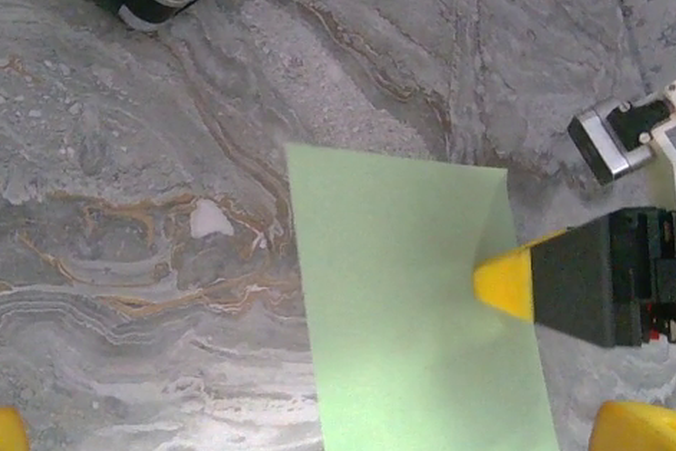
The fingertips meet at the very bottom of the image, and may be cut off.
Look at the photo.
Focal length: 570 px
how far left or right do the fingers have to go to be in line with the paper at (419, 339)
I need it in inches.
Right: 2.6 in.
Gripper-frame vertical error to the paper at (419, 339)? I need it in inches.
Down: 4.8 in.
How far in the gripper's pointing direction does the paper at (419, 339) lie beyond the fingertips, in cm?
19.0 cm.
